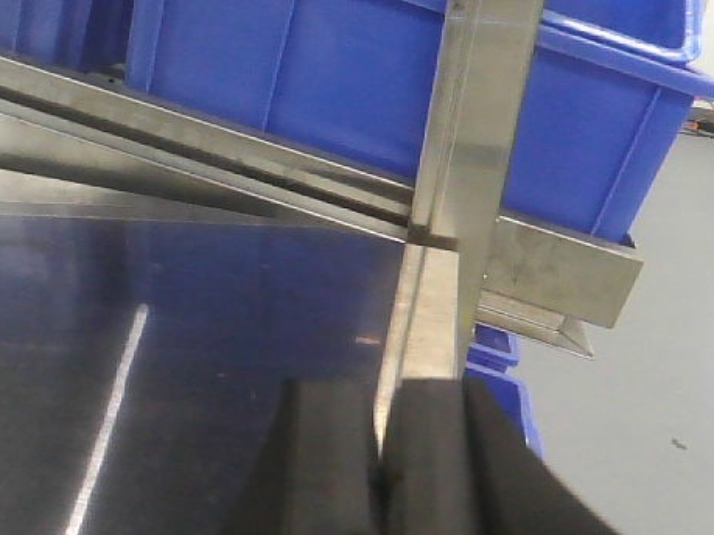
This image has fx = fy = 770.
**Which sits further from the lens, the point at [604, 392] or the point at [290, 136]?**
the point at [604, 392]

**Roughly how far is the point at [129, 47] from the point at [64, 70] in the actual scene? I need it in cm. No need to be exact.**
6 cm

**I'm wondering how far the point at [249, 165] is from the point at [229, 311]. I need it in cm. No need to be exact.**
20 cm

**What's the camera's distance to the point at [64, 70]? I need it in cm. No need to be exact.**
62 cm

**How far into the scene is the point at [229, 311], counting from the camera? I need it in cm. No need to be exact.**
45 cm

